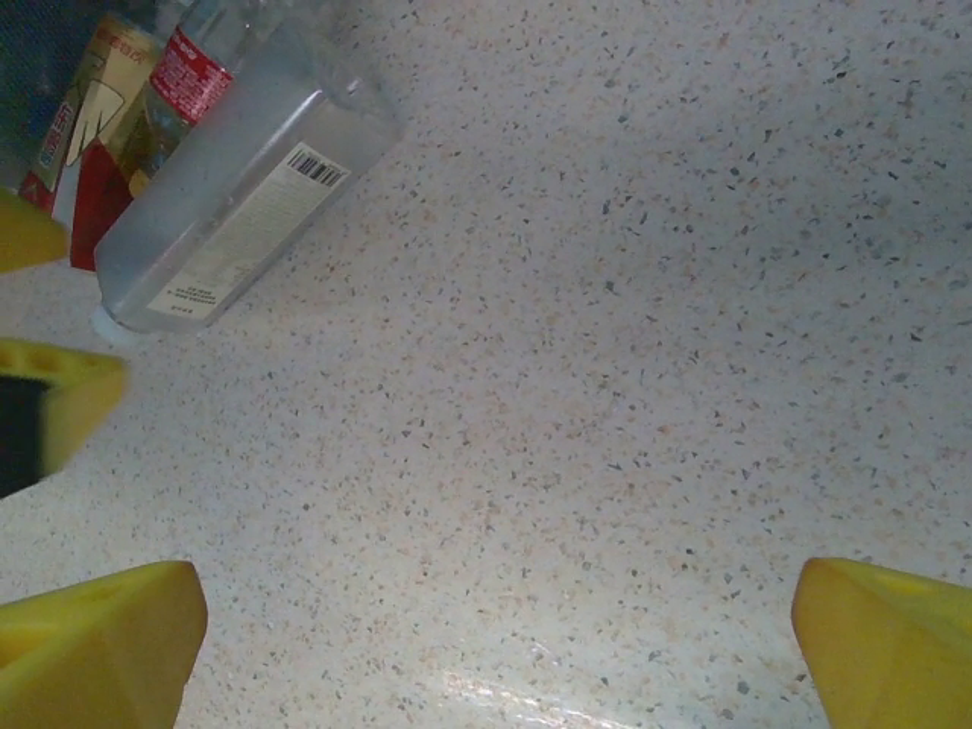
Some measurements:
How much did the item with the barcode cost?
I can't tell its price from the photo.

Camera view: the red-labelled bottle seen at (x=190, y=69) left or right of the gripper?
left

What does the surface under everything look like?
Pale with small dark and tan speckles

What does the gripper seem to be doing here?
Perhaps reaching to pick something up, though it's unclear

Tell me the horizontal and vertical moves to align the end effector with the spot seen at (x=91, y=135). (Unit: centimeters)
left by 22, then up by 4

Robot, how far forward along the tool axis is the red-labelled bottle seen at (x=190, y=69) from your fingertips? (Unit: centimeters) Digits only.
26

